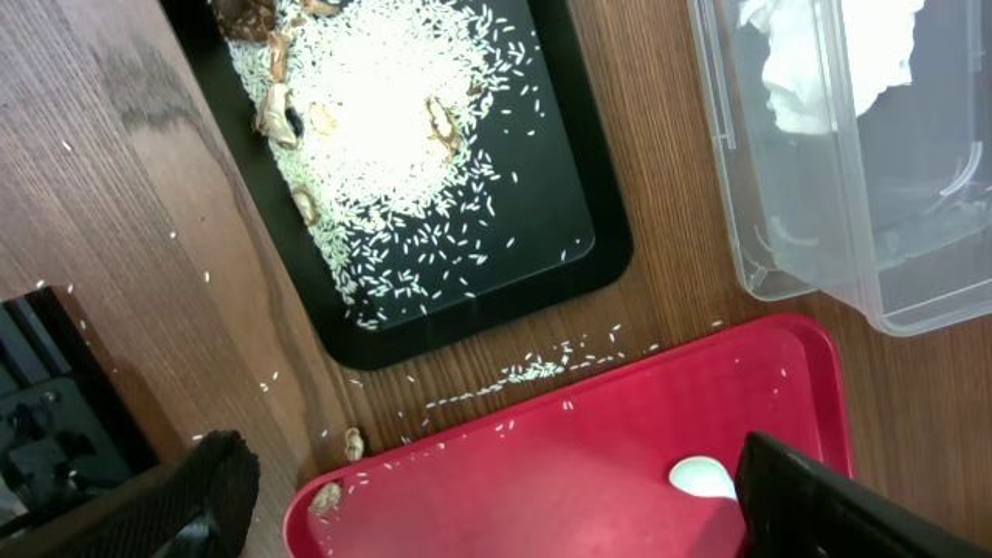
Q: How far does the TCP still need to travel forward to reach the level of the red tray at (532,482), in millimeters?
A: 196 mm
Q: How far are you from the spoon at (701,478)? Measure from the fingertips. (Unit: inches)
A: 13.7 in
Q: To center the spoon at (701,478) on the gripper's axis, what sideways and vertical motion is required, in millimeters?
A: 156 mm right / 232 mm down
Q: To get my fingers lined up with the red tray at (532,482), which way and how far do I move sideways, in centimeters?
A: 2.6 cm right
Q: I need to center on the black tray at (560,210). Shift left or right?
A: right
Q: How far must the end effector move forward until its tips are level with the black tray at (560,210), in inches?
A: 9.3 in
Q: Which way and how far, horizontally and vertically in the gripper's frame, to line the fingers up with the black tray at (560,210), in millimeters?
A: 40 mm right / 28 mm down
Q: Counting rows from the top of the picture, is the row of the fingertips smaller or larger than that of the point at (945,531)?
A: smaller
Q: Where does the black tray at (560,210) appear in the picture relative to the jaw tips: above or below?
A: above
